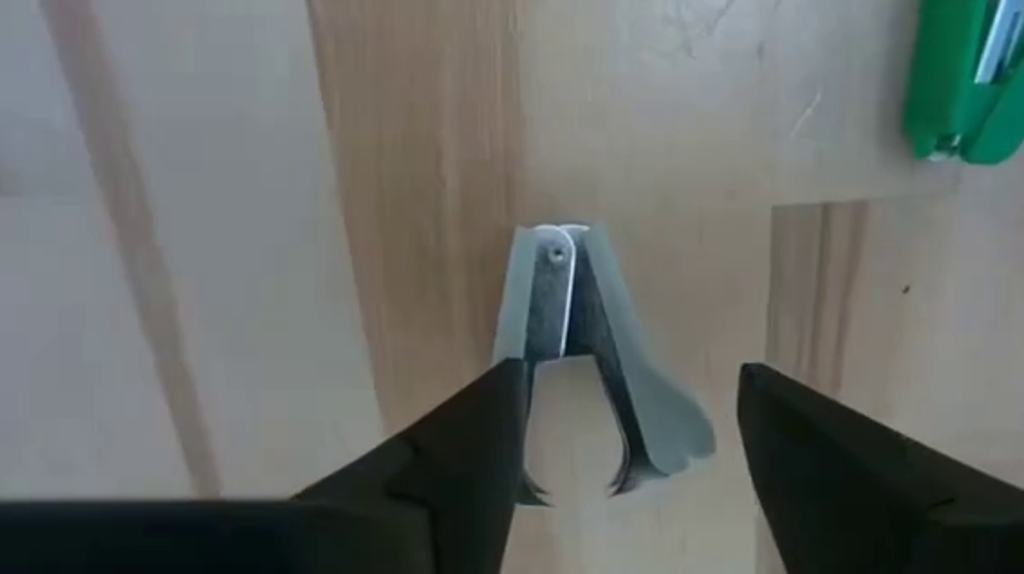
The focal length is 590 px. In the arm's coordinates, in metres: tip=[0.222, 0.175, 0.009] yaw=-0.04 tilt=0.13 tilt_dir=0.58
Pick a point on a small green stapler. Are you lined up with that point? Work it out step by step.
Small green stapler: at (1014, 22)
Spot straight below the gripper: (637, 382)
Offset right in the image ≈ 0.069 m
Offset up in the image ≈ 0.065 m
Image right, in the arm's axes = (cos(yaw), sin(yaw)) = (cos(-0.04), sin(-0.04)) = (0.999, -0.040)
Image up, in the arm's axes = (-sin(yaw), cos(yaw)) = (0.040, 0.999)
Move = offset right · image right + offset up · image up = 0.069 · (0.999, -0.040) + 0.065 · (0.040, 0.999) = (0.072, 0.062) m
Target = tip + move = (0.222, 0.175) + (0.072, 0.062) = (0.294, 0.237) m
Length of the move = √(0.072² + 0.062²) = 0.095 m
Lined up (within 0.02 m)? 0.095 ≥ 0.02, so no
